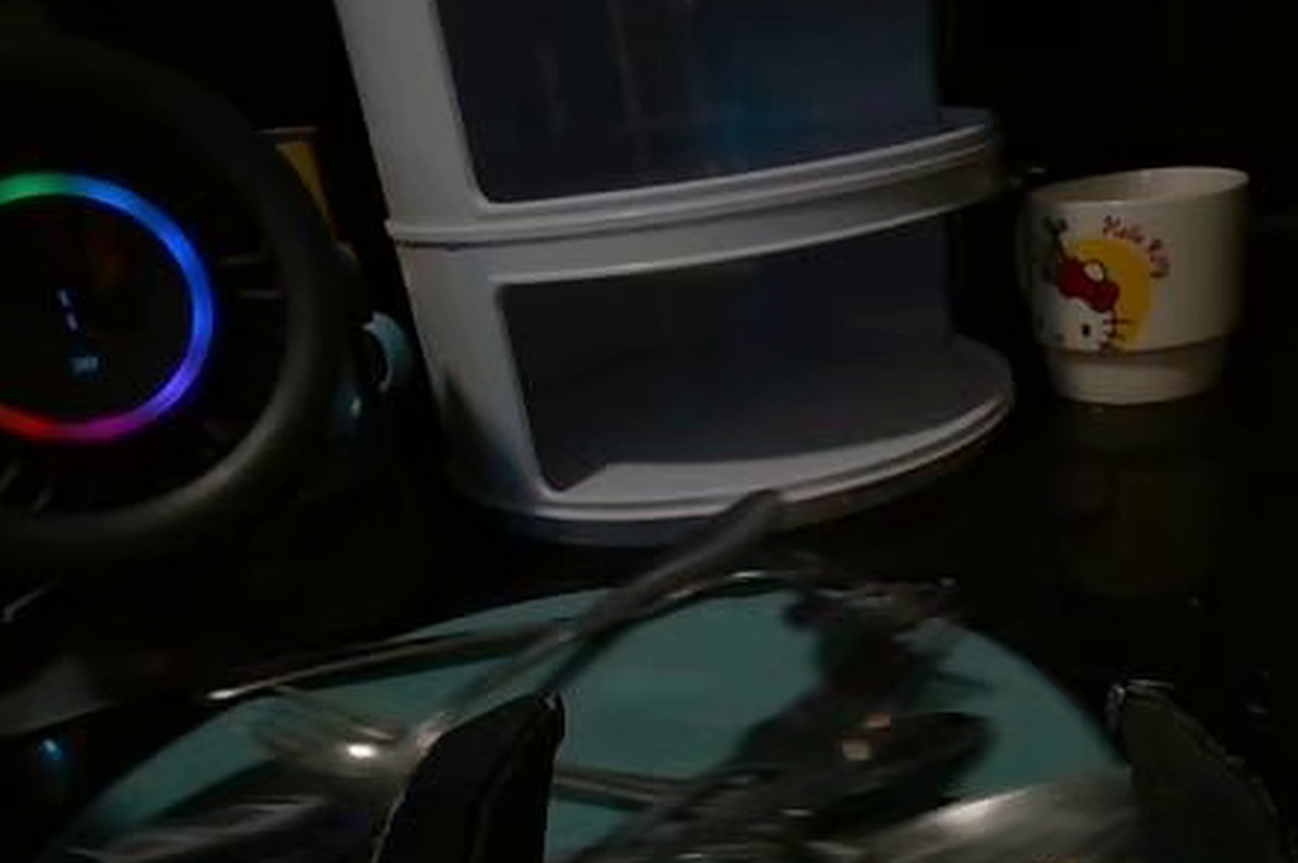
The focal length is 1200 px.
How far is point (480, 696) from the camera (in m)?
0.316
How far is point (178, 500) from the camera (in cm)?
33.1
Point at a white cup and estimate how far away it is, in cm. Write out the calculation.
Location: (1133, 258)
Edge pixels: (1027, 286), (1240, 286)
Span in the image = 1240 - 1027 = 213 px
Physical span ~ 8.2 cm
Distance from the camera = focal length * physical span / span in the image = 1200 * 8.2 / 213 = 46.2 cm
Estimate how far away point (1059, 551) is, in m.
0.370
